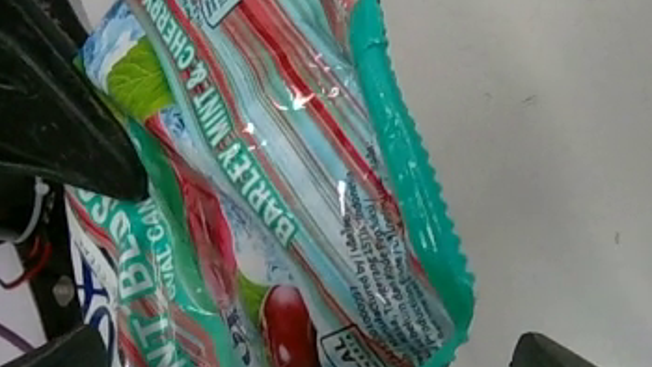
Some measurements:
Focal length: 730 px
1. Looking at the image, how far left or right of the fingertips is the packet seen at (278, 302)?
0.5cm to the left.
